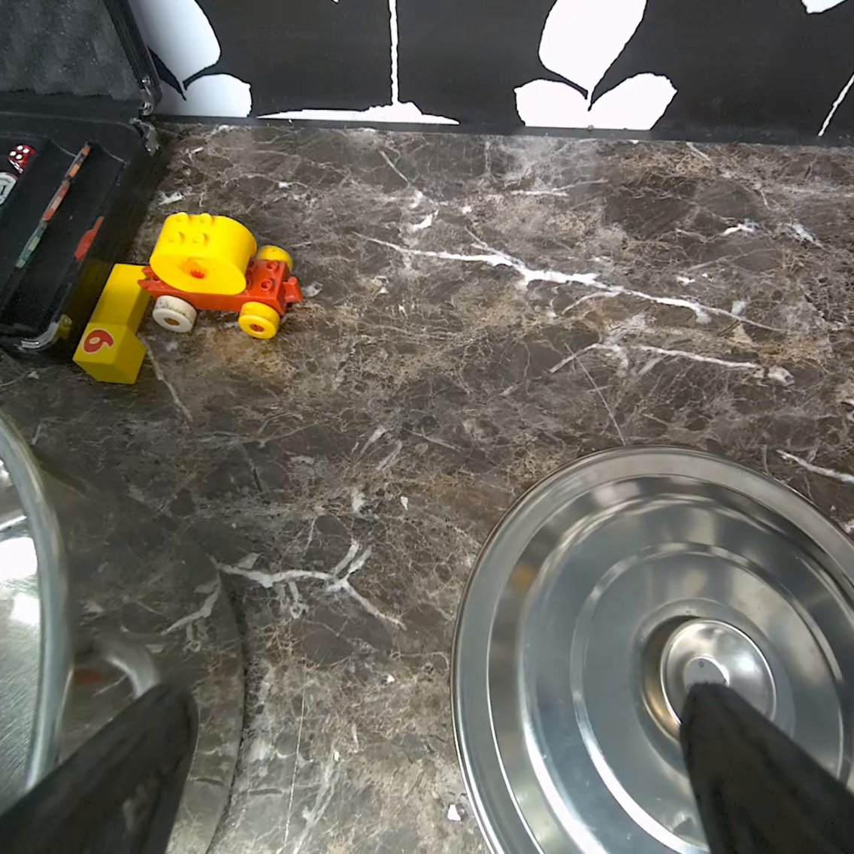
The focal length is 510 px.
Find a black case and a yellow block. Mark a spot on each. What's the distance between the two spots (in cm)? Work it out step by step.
Black case: at (0, 40), depth ~ 40.0 cm
Yellow block: at (110, 351), depth ~ 34.3 cm
Difference across the image ~ 26.7 cm
Depth difference = 40.0 - 34.3 = 5.7 cm
Distance = sqrt(difference across the image**2 + depth difference**2) = sqrt(26.7**2 + 5.7**2) = 27.3 cm
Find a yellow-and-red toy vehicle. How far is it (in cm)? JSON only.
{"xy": [210, 269], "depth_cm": 33.6}
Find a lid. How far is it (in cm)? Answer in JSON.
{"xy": [661, 573], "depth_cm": 28.9}
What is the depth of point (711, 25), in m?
0.40
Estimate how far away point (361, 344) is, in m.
0.37
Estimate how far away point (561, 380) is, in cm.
35.9
